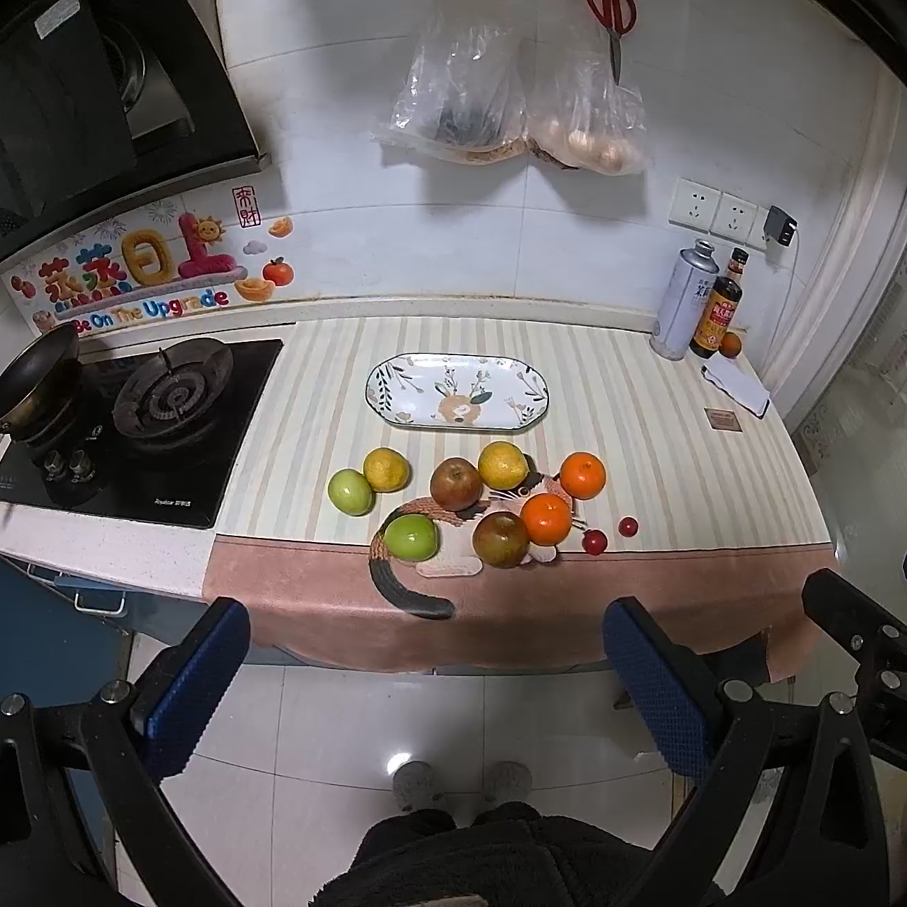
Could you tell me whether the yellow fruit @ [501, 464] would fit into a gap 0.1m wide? yes
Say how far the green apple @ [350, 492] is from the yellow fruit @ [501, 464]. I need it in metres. Approximately 0.190m.
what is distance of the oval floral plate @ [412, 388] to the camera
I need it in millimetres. 668mm from the camera.
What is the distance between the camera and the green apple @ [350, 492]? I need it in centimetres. Roughly 52.1cm.
